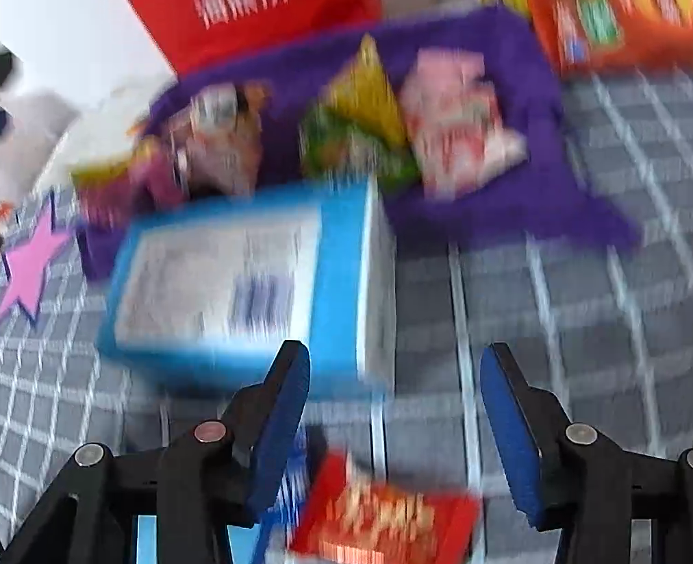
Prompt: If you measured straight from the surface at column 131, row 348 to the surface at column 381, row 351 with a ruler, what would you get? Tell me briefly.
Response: Somewhere around 125mm.

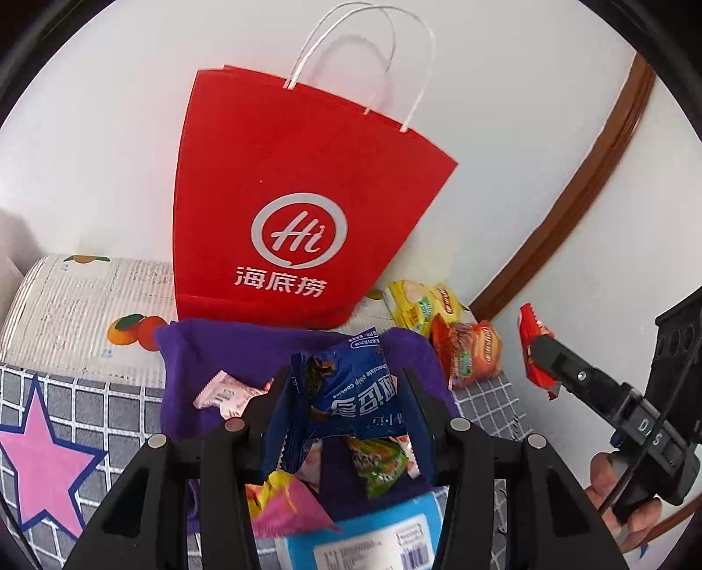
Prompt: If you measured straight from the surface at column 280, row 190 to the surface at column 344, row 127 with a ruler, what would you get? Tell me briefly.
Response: Somewhere around 69mm.

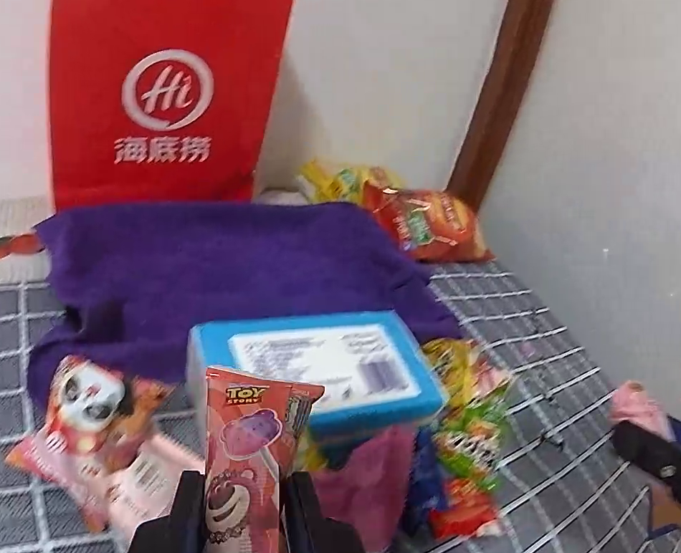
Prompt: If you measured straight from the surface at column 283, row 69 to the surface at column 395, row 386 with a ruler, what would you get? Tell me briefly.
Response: Somewhere around 455mm.

